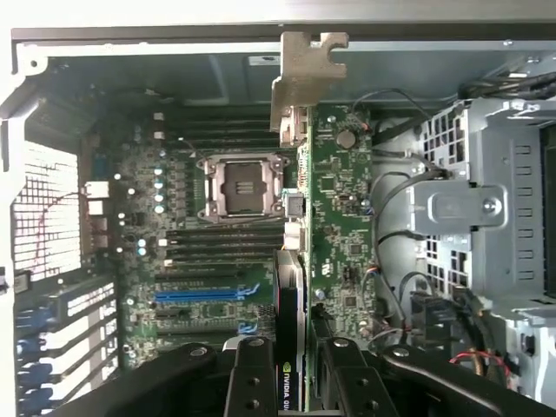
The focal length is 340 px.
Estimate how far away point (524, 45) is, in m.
0.24
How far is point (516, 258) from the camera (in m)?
0.30
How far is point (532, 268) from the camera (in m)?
0.31
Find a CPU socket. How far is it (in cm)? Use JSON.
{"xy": [244, 182], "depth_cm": 37.6}
